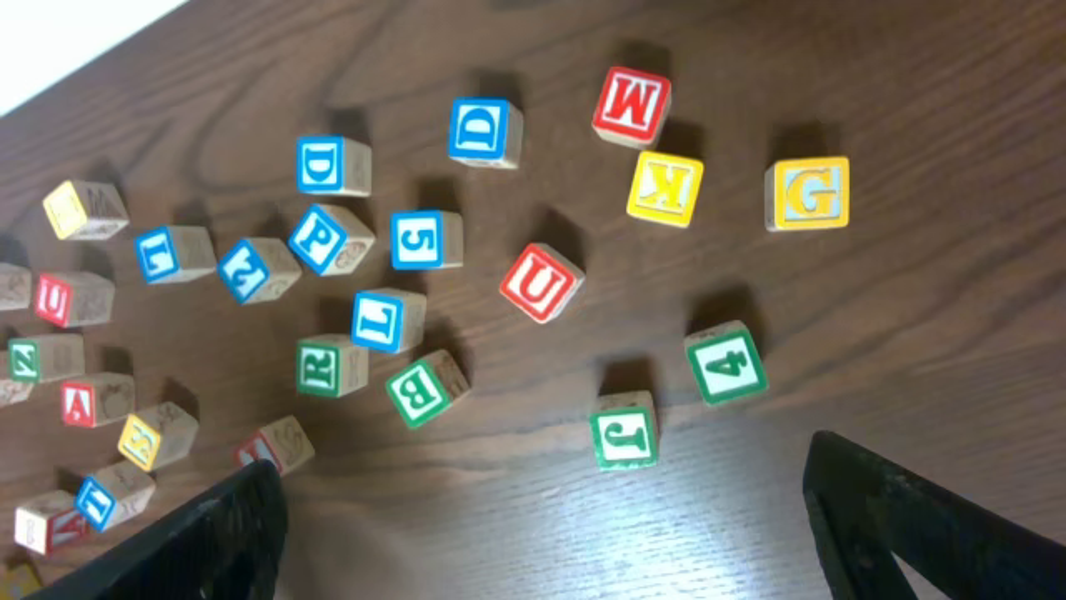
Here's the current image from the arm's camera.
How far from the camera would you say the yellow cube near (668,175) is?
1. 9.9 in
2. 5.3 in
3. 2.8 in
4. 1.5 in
1
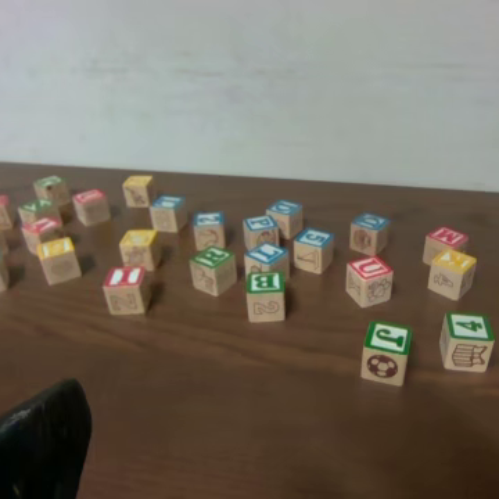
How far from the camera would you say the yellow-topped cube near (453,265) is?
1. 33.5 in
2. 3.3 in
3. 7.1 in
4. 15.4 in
4
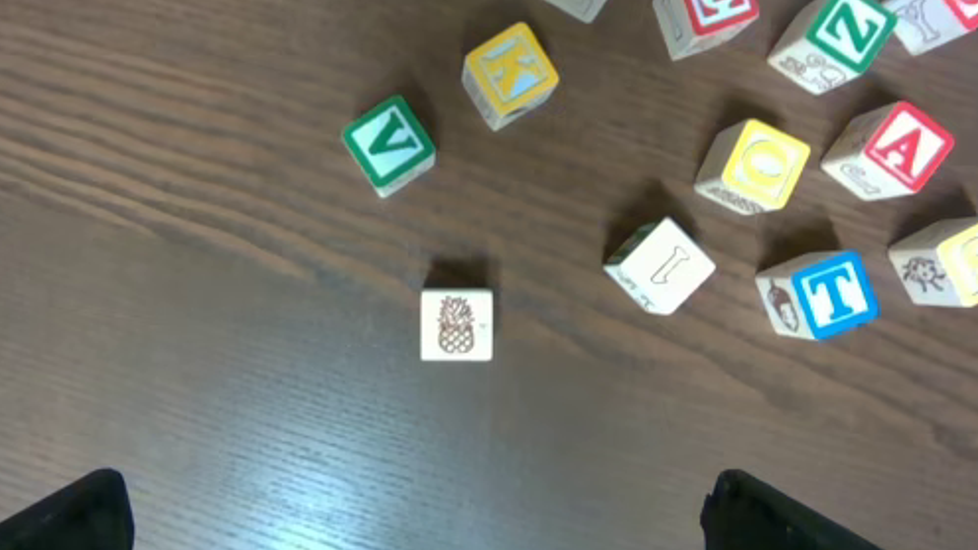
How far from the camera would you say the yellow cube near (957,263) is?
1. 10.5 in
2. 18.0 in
1
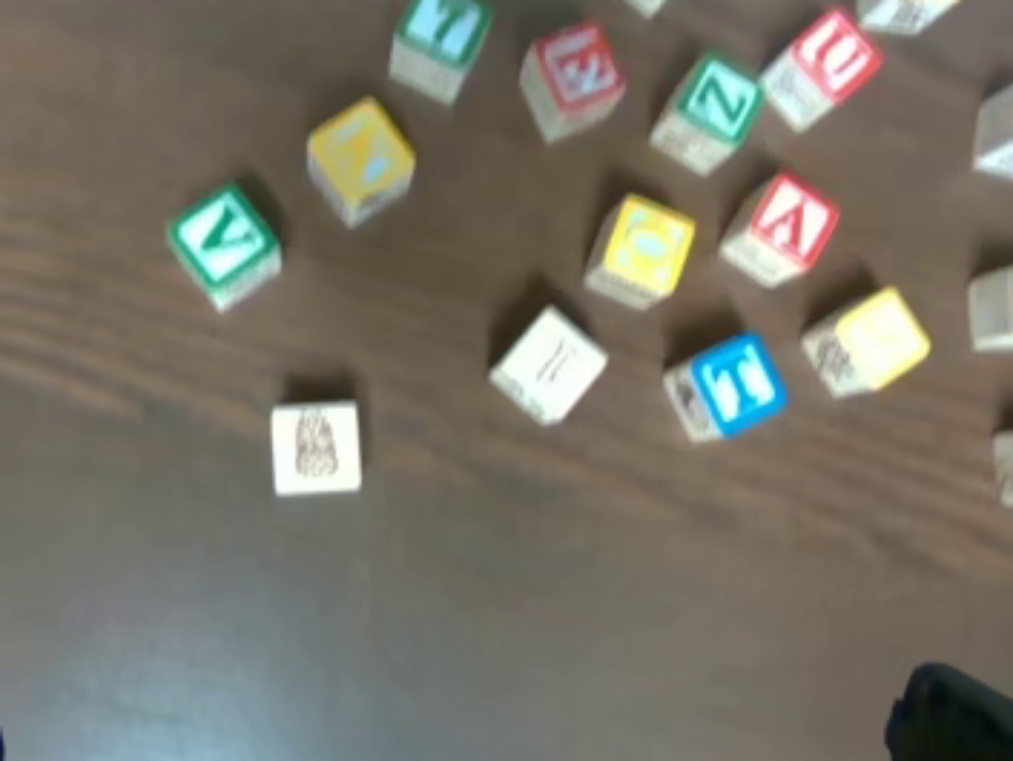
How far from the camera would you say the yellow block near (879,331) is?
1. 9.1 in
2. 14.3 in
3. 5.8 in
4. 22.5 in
2
